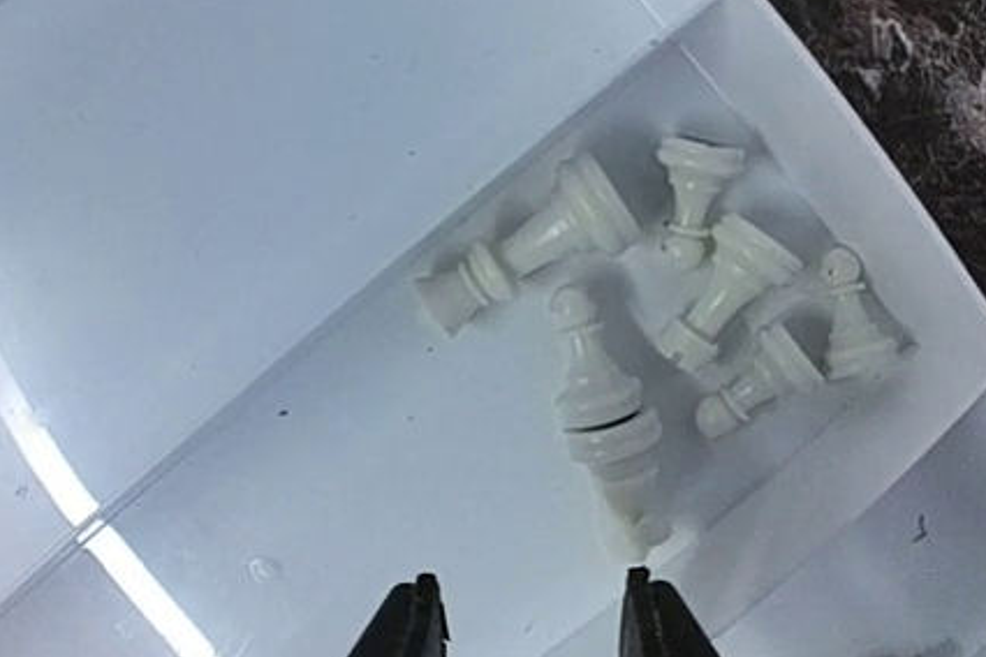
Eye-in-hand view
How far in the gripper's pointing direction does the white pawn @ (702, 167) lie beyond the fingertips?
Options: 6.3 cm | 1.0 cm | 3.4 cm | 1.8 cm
6.3 cm

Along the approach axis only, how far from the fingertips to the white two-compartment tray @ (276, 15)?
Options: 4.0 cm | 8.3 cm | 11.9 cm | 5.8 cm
8.3 cm

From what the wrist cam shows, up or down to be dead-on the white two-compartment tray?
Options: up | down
up

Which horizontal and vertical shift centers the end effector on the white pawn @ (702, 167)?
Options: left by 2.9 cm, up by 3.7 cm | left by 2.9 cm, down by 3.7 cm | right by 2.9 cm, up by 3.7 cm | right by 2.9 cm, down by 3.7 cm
right by 2.9 cm, up by 3.7 cm

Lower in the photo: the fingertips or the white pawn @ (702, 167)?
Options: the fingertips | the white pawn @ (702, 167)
the fingertips

